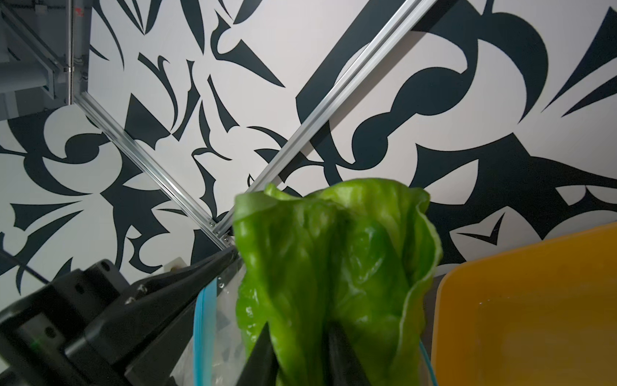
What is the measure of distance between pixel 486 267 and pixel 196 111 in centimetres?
64.3

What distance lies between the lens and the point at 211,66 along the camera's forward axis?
20.22 inches

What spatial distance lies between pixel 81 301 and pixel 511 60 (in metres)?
0.497

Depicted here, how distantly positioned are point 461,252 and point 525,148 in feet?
0.678

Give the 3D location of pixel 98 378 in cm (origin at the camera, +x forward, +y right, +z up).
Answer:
(10.9, -9.2, -7.6)

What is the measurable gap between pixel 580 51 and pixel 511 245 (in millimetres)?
284

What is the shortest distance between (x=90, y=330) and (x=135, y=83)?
0.694m

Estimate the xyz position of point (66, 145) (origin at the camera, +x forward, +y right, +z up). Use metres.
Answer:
(0.643, -0.630, 0.116)

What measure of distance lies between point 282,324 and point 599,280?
0.429 meters

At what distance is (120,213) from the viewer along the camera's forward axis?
2.106 feet

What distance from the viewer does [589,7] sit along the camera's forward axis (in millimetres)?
283

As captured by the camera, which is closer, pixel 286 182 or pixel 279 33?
pixel 279 33

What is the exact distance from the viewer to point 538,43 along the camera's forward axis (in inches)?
12.30

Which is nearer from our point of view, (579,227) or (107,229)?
(579,227)

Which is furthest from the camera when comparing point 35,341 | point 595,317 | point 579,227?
point 579,227

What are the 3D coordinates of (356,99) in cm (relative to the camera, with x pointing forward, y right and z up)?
(43.2, 8.4, 15.3)

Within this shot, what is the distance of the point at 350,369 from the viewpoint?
0.068m

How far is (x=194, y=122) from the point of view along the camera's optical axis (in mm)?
607

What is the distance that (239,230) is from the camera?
77 mm

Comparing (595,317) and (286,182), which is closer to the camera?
(595,317)

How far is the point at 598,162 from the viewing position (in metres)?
0.340

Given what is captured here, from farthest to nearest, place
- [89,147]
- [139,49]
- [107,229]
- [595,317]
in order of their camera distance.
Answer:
[89,147] → [107,229] → [139,49] → [595,317]

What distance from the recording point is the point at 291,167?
1.829 feet
